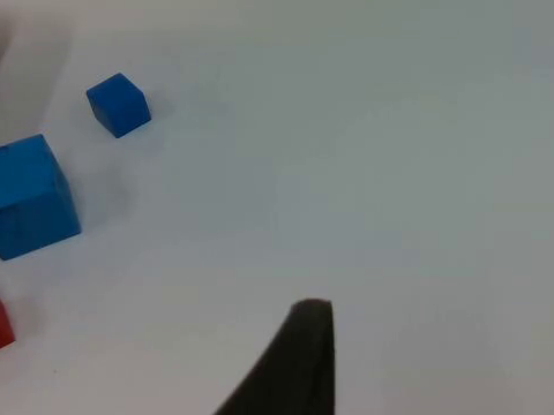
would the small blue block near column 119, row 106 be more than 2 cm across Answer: yes
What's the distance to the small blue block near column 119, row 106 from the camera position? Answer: about 498 mm
